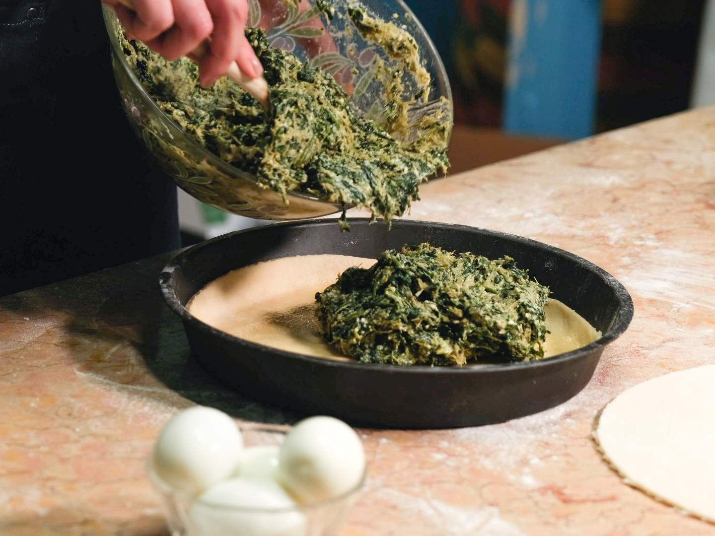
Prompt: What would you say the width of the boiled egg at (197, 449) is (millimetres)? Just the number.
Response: 45

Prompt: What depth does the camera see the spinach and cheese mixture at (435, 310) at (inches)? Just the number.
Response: 34.5

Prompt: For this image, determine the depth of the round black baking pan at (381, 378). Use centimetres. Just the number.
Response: 79.3

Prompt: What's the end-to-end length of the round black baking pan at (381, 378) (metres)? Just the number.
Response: 0.269

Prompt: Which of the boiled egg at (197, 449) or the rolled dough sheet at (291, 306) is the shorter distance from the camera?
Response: boiled egg

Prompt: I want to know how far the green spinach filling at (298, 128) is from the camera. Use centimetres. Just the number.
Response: 89.3

